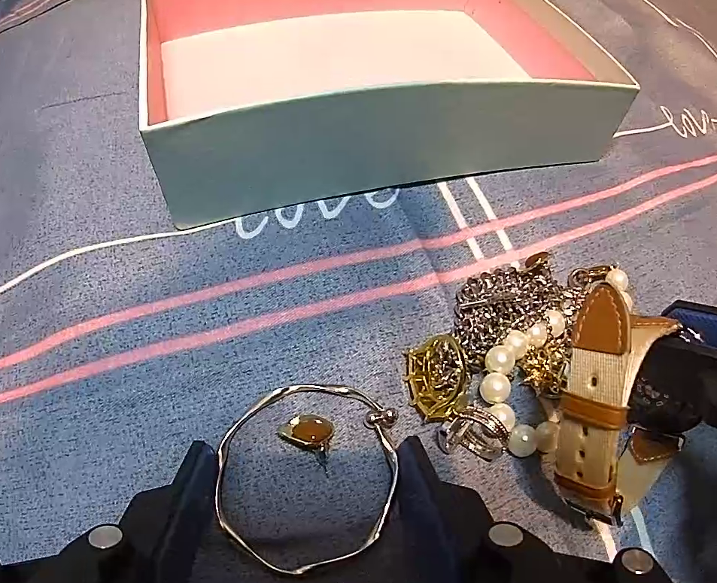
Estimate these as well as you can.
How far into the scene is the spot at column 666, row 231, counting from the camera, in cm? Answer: 18.0 centimeters
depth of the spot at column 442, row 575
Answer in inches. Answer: 3.0 inches
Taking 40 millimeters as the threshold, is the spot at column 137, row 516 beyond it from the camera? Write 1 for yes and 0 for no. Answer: 1
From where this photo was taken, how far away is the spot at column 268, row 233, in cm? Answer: 15.9 centimeters
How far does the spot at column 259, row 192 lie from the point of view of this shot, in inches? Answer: 6.2 inches
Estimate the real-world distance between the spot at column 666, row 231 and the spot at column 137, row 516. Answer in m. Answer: 0.228 meters
